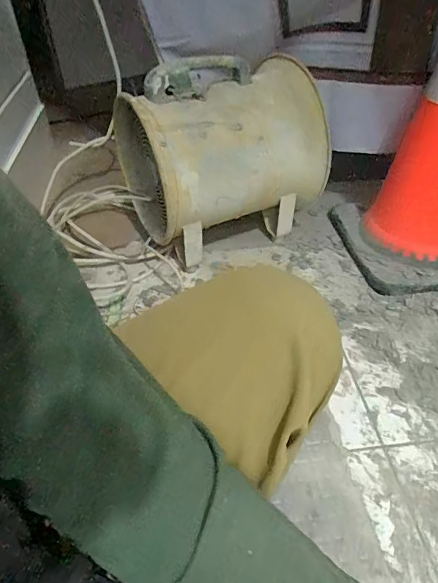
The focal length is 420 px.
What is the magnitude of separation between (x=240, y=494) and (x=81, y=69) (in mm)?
1138

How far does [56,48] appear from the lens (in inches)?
43.63

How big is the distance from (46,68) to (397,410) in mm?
1226

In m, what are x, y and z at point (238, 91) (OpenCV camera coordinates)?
(0.038, -0.388, 0.817)

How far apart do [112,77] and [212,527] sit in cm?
104.4

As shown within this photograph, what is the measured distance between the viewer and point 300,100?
79.3 cm

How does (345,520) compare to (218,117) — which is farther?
(218,117)

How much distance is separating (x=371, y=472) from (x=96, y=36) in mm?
1077

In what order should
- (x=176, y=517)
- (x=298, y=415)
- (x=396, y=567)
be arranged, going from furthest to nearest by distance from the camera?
1. (x=396, y=567)
2. (x=298, y=415)
3. (x=176, y=517)

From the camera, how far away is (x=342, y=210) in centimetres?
119.5

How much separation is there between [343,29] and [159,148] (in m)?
0.400

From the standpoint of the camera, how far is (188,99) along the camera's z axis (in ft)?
2.553

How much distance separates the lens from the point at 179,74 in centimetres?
76.9

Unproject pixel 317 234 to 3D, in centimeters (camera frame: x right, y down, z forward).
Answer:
(26.0, -15.2, 111.9)

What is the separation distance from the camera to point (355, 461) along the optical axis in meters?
0.676

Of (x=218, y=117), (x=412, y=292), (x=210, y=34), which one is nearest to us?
(x=218, y=117)

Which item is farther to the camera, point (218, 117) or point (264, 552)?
point (218, 117)

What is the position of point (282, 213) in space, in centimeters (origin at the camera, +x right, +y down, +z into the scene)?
(15.3, -18.7, 101.2)

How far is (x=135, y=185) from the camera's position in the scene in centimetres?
101.1

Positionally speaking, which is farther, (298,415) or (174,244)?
(174,244)

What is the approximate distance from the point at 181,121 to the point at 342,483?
0.667 m

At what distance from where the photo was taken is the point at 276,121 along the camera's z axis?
0.824 m

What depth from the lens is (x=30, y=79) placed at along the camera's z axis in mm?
1216
